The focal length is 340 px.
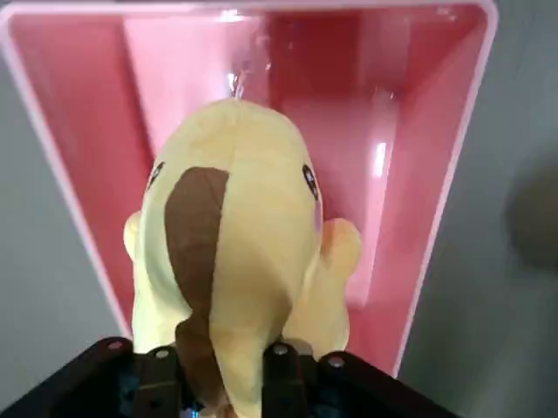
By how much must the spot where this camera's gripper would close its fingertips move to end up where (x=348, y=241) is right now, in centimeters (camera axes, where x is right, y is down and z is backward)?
(4.2, -3.7, -1.3)

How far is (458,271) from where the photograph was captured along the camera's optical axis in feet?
1.175

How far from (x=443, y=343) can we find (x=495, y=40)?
34.2cm

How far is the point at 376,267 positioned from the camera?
1.155 feet

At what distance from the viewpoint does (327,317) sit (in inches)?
6.13

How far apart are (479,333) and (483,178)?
0.214 meters

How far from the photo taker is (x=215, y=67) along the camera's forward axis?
26.4 centimetres

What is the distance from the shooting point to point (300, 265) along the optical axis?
136 millimetres

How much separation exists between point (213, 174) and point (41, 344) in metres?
0.496

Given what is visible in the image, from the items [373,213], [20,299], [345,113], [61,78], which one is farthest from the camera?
[20,299]

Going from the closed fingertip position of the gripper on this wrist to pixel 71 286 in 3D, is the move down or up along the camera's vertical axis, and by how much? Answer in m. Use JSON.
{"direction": "down", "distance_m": 0.038}

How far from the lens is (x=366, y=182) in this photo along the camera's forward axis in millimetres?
309

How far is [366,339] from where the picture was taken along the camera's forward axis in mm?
366

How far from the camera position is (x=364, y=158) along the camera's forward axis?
0.973 feet

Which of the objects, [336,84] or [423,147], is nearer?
[423,147]

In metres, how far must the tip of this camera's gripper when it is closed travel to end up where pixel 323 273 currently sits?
0.036

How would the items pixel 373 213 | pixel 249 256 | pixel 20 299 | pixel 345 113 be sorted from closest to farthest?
pixel 249 256 < pixel 345 113 < pixel 373 213 < pixel 20 299

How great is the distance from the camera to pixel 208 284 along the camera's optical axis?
11.8 centimetres

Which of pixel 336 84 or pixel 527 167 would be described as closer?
pixel 336 84

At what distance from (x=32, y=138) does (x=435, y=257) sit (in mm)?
406

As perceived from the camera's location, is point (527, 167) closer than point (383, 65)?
No

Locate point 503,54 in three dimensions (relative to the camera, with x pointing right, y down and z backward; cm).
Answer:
(16.5, -11.8, -24.8)

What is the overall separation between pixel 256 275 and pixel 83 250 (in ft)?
1.077

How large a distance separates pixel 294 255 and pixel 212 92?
0.192m

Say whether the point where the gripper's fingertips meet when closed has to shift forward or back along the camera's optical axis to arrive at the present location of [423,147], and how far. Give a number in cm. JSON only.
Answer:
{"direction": "forward", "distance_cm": 7.0}

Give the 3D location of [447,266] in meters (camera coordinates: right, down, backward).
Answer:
(0.177, 0.055, -0.356)

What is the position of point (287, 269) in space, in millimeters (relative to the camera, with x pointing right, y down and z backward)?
(3, 21, -128)
